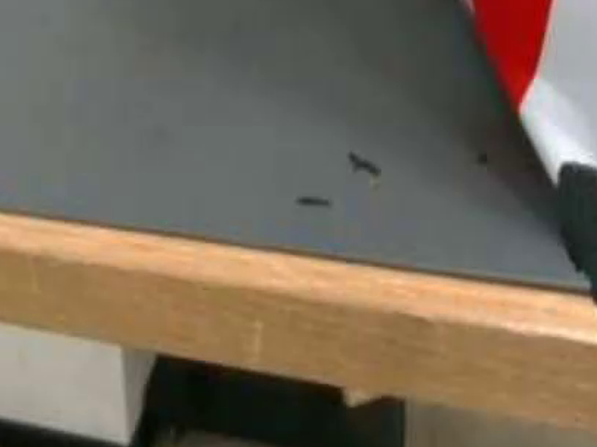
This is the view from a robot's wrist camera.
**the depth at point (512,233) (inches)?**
9.4

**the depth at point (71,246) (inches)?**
9.0

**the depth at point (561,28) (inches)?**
8.7

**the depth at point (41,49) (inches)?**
13.5

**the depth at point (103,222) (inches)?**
9.3

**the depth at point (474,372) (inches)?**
8.7

